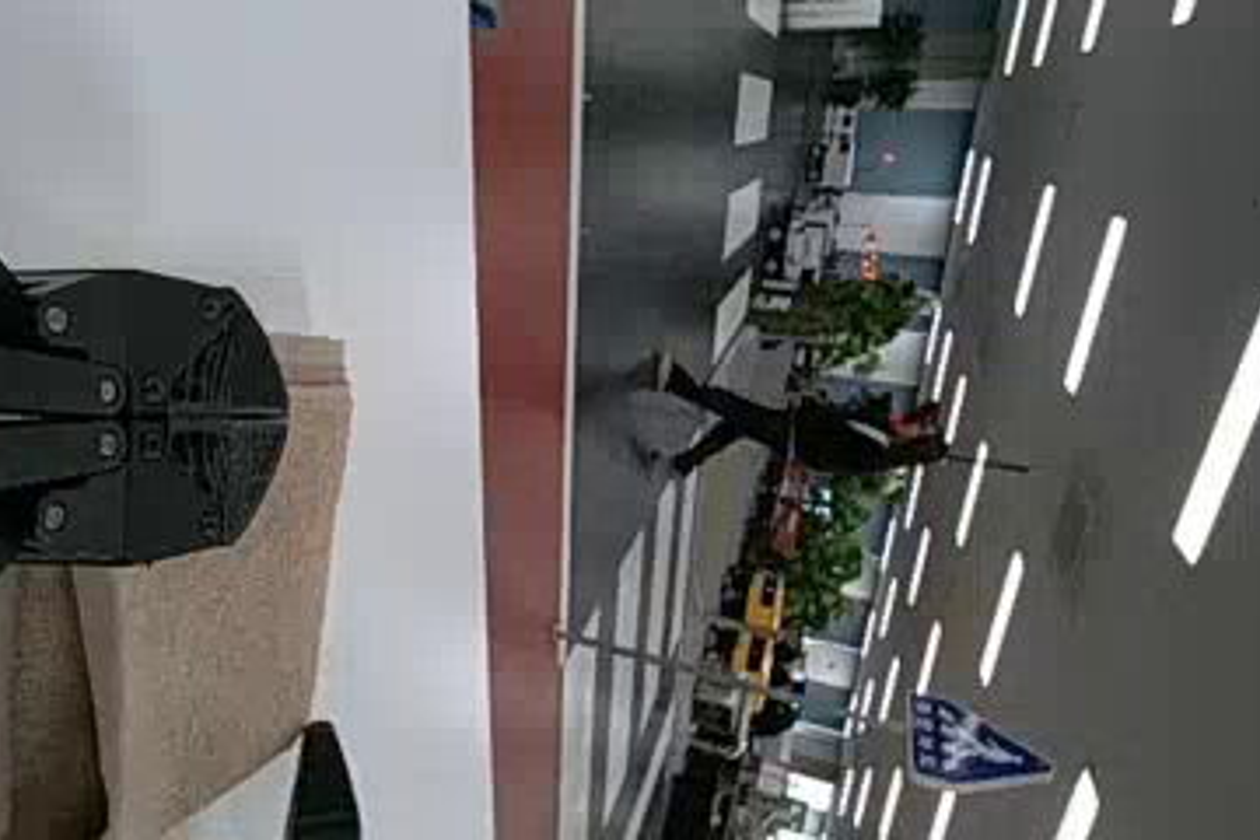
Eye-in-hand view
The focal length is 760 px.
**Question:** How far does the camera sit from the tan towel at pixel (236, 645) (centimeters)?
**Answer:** 30.5 cm.

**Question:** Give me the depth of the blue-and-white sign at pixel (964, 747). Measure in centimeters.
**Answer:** 286.3 cm.

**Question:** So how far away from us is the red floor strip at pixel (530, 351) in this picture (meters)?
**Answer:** 2.863 m.

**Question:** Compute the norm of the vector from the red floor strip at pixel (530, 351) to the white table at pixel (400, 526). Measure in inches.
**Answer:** 94.9 in.

